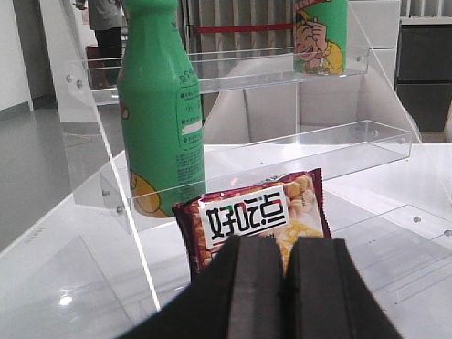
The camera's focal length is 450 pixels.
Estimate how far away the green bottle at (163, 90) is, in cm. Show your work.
True span ≈ 6.4 cm
Edges: (118, 94), (199, 87)
Span in pixels = √((199 − 118)² + (94 − 87)²) = 81 px
Distance = focal length × true span ÷ span in pixels = 450 × 6.4 ÷ 81 = 35.6 cm
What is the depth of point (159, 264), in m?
0.507
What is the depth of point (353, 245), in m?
0.544
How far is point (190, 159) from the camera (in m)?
0.380
